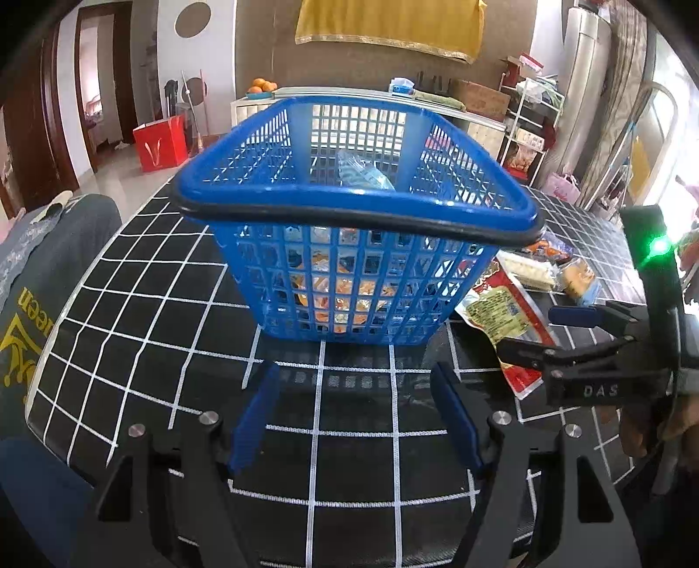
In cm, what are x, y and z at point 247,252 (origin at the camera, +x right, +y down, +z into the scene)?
(-5.0, -1.9, 12.1)

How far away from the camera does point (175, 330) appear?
0.185 m

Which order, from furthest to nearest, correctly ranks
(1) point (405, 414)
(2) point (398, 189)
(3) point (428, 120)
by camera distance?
(2) point (398, 189) → (3) point (428, 120) → (1) point (405, 414)

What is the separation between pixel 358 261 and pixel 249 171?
12.3cm

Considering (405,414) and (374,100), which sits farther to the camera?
(374,100)

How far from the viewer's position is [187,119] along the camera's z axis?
1.356 metres

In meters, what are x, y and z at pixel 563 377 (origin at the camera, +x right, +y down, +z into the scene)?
(0.113, 0.045, 0.106)

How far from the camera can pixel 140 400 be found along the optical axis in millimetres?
141

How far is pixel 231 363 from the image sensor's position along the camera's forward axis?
0.175 meters

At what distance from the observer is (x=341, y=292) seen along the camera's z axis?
0.147 metres

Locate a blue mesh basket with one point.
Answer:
(271, 199)

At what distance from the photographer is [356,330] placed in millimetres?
179

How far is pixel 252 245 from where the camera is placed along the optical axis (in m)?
0.116

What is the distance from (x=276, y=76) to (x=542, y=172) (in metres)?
1.990

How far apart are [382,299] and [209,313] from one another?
14.6 centimetres

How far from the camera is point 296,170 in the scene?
11.85 inches

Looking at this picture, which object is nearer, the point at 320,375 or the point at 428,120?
the point at 320,375

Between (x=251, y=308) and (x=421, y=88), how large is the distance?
194.1 cm
